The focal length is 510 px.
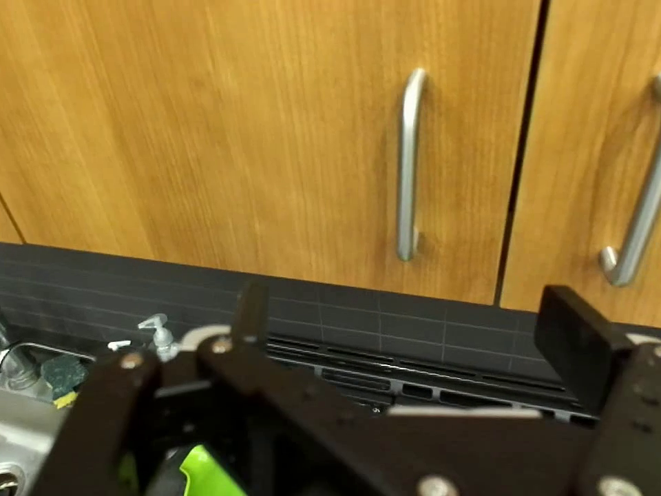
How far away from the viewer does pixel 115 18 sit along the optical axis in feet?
0.89

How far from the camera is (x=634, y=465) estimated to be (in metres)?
0.07

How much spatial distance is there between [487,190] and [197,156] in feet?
0.57

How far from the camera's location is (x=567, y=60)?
220 millimetres

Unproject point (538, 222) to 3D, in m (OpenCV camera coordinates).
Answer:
(0.110, -0.014, 0.271)

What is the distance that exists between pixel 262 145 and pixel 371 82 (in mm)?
76

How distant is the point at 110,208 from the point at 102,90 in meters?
0.09

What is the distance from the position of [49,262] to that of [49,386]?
22.6 cm

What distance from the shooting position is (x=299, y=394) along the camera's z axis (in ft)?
0.30

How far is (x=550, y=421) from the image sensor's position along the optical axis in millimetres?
98

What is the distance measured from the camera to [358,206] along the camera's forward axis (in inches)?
11.79

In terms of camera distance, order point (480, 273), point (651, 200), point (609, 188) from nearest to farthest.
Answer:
1. point (651, 200)
2. point (609, 188)
3. point (480, 273)

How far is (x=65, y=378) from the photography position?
0.90m

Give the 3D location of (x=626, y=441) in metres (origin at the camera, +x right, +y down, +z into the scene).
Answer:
(0.047, 0.031, 0.082)

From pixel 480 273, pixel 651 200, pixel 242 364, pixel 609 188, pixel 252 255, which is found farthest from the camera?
pixel 252 255

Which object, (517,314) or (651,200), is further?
(517,314)

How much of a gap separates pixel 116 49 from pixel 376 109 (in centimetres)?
15.3

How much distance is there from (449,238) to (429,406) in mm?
525

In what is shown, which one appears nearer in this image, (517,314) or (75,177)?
(75,177)

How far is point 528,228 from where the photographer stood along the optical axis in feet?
0.90

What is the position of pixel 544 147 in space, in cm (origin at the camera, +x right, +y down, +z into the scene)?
(10.2, -4.8, 24.5)

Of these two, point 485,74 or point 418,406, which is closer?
point 485,74

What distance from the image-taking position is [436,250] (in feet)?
0.99
